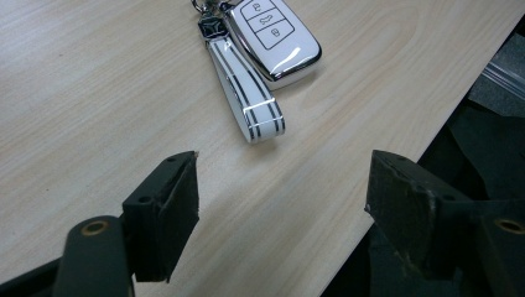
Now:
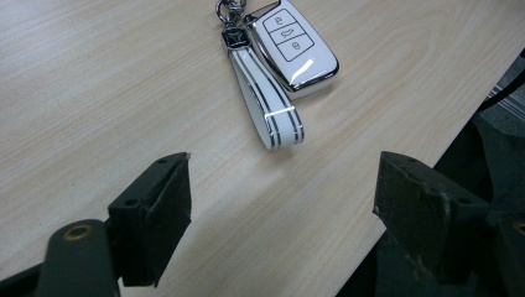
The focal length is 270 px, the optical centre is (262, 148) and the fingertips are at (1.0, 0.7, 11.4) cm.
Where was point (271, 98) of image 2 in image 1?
[250, 91]
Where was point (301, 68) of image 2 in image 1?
[281, 56]
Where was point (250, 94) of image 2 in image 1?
[229, 87]
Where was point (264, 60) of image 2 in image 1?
[243, 49]
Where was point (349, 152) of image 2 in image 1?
[336, 141]
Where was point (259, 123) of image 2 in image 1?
[239, 116]
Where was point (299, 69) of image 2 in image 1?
[279, 57]
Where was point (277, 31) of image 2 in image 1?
[256, 18]
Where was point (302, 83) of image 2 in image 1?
[284, 71]
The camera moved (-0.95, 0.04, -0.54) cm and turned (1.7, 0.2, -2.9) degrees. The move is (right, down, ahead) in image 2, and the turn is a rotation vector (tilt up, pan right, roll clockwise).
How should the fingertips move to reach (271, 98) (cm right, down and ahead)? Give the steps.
Same point in image 1: (250, 91)
Lens distortion: small
Corrected for the turn = (250, 91) rotated by (-1.7, -0.2, 2.9) degrees = (252, 99)
Shift in x = 252 - 271 = -19 px
Pixels from centre = 252 - 262 = -10 px
Depth = (focal length × move right - pixels from centre × move ahead) / shift = (270 × (-0.95) - (-10) × (-0.54)) / (-19) = (-256.5 - 5.4) / (-19) = -261.9 / (-19) = 13.8 cm
Right of the camera = (x - centre x) × depth / focal length = (271 - 262) × 13.8 / 270 = 0.5 cm
Down from the camera = (y - centre y) × depth / focal length = (98 - 148) × 13.8 / 270 = -2.6 cm
Offset = (right, down, depth) - fingertips = (0.5, -2.6, 13.8) - (1.0, 0.7, 11.4) = (-0.5, -3.3, 2.4) cm
Between the fingers? no
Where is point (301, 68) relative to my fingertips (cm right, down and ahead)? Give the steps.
Same point in image 1: (281, 56)
Lens distortion: small
Corrected for the turn = (281, 56) rotated by (-1.7, -0.2, 2.9) degrees = (284, 66)
Shift in x = 284 - 301 = -17 px
Pixels from centre = 284 - 262 = 22 px
Depth = (focal length × move right - pixels from centre × move ahead) / shift = (270 × (-0.95) - 22 × (-0.54)) / (-17) = (-256.5 - (-11.88)) / (-17) = -244.62 / (-17) = 14.4 cm
Right of the camera = (x - centre x) × depth / focal length = (301 - 262) × 14.4 / 270 = 2.1 cm
Down from the camera = (y - centre y) × depth / focal length = (68 - 148) × 14.4 / 270 = -4.3 cm
Offset = (right, down, depth) - fingertips = (2.1, -4.3, 14.4) - (1.0, 0.7, 11.4) = (1.1, -5.0, 3.0) cm
Between the fingers? no
